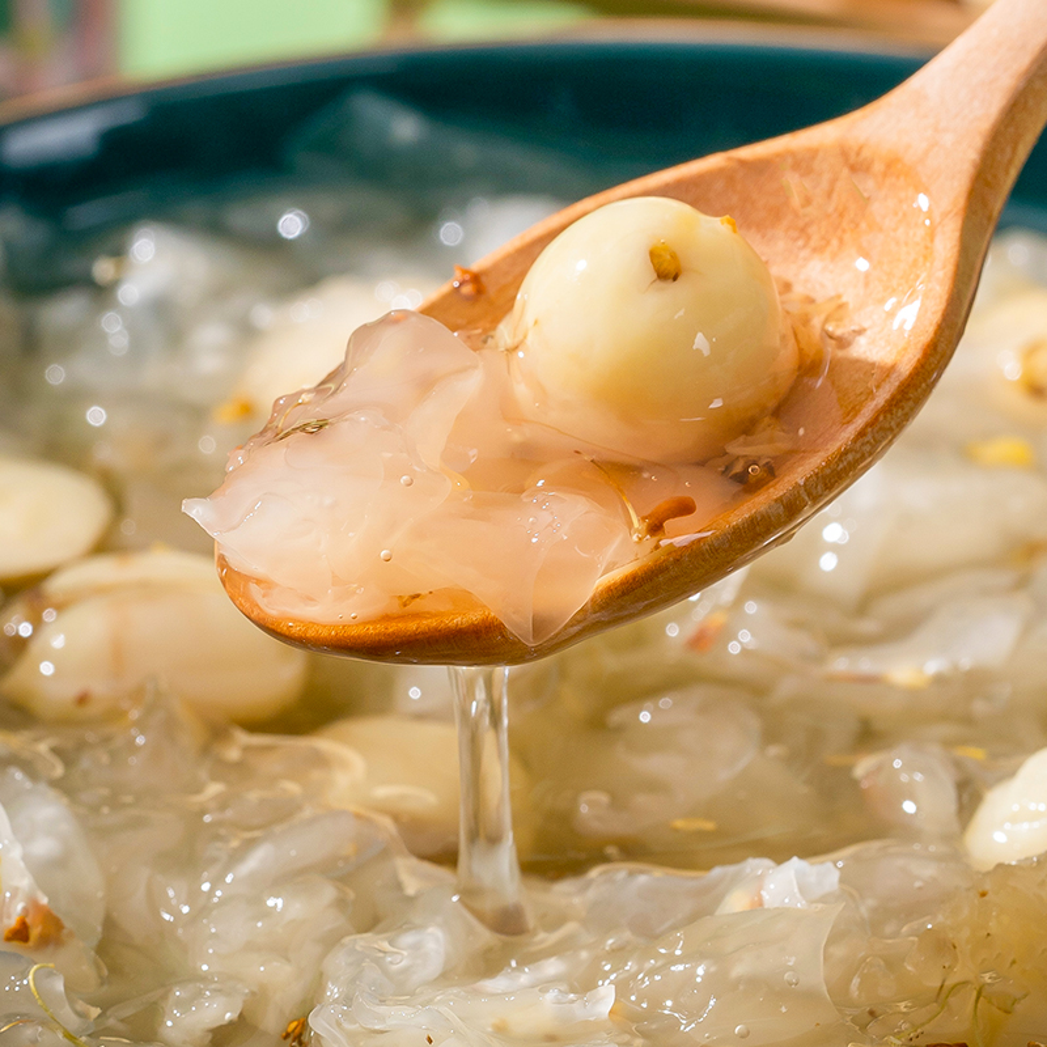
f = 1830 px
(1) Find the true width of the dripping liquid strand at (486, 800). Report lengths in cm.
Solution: 0.3 centimeters
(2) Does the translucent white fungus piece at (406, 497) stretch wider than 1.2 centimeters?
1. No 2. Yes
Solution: 2
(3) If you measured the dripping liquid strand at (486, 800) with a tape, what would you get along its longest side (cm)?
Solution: 1.7 centimeters
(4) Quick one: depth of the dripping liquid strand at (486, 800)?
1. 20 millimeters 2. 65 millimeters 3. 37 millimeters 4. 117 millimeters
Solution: 4
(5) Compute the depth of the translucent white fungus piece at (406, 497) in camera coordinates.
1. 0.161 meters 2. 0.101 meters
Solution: 2
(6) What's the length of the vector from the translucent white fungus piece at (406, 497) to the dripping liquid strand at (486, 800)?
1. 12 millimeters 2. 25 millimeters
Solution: 2
